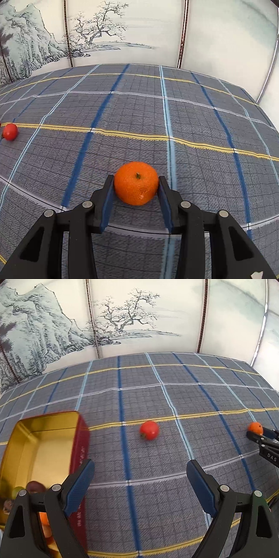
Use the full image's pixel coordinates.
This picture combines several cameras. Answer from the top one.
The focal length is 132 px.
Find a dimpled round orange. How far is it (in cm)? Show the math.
Position in the image: (136, 182)
Opposite edges: (113, 183), (158, 183)
Apparent span = 158 - 113 = 45 px
True span ≈ 3.6 cm
Depth = focal length × true span / apparent span = 132 × 3.6 / 45 = 10.6 cm
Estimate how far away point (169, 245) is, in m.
0.088
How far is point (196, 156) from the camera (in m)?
0.150
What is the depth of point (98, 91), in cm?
24.5
